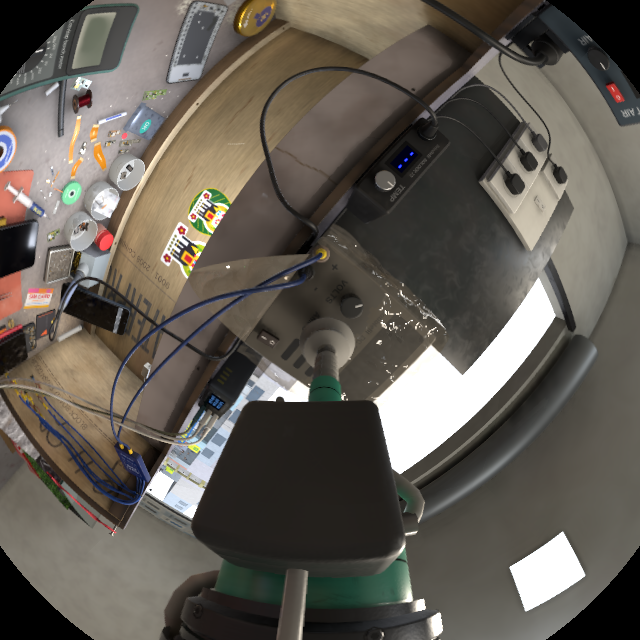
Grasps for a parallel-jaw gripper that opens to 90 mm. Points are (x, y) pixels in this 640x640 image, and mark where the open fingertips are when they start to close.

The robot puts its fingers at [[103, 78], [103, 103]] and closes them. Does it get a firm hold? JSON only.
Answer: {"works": false, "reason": "misses"}

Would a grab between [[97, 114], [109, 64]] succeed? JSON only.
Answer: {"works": false, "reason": "misses"}

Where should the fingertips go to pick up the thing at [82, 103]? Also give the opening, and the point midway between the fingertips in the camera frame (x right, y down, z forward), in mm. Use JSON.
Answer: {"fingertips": [[80, 84], [80, 116]], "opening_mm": 49, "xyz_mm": [-291, -266, 78]}

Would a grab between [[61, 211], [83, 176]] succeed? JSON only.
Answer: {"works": true}

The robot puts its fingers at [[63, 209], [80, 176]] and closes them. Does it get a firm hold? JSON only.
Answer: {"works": true}

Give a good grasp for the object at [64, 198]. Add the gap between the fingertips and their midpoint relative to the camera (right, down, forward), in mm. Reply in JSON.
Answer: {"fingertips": [[64, 209], [78, 175]], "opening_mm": 58, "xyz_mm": [-375, -192, 170]}

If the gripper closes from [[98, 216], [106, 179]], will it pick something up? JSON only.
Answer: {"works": true}

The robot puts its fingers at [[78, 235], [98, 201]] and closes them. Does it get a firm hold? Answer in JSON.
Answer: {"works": false, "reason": "finger_hits_object"}

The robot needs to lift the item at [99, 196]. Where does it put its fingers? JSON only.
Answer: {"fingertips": [[90, 213], [107, 181]]}

